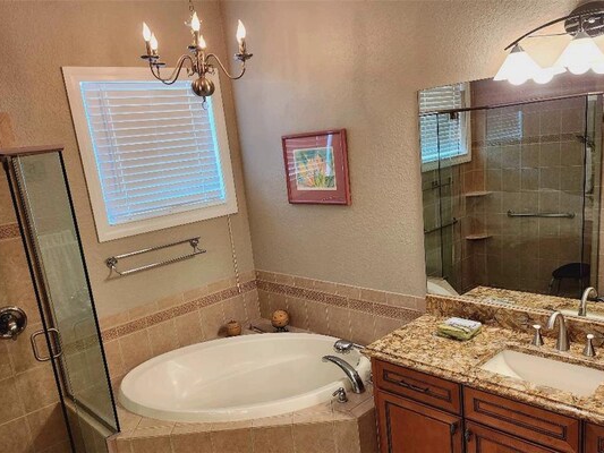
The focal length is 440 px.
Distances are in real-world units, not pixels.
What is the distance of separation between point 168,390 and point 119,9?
2431 millimetres

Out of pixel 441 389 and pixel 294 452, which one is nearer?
pixel 441 389

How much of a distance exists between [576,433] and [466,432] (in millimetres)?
400

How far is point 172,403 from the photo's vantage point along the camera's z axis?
9.28 feet

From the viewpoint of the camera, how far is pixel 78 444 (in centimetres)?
259

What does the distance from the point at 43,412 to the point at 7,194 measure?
1.30 m

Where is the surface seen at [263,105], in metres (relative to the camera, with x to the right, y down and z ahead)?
(-0.27, -0.84, 3.08)

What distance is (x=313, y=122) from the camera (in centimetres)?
282

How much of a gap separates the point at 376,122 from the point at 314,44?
65cm

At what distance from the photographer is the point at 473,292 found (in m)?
2.28

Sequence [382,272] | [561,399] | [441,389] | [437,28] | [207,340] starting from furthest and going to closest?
[207,340] → [382,272] → [437,28] → [441,389] → [561,399]

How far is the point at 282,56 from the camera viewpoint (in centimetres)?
288

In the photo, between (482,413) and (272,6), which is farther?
(272,6)

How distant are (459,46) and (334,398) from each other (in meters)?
1.84

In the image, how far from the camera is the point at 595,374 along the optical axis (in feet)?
5.62

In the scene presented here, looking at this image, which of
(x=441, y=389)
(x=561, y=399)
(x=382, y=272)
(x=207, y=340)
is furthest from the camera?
(x=207, y=340)

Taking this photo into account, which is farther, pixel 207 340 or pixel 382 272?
pixel 207 340

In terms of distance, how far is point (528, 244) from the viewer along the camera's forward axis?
2.12 meters

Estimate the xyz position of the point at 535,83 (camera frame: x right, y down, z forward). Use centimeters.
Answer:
(99, -61, 195)

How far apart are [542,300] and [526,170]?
0.60m

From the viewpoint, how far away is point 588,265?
1966mm

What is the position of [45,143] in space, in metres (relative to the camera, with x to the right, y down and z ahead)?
(-1.47, -0.48, 2.46)

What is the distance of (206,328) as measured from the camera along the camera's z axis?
3252 millimetres
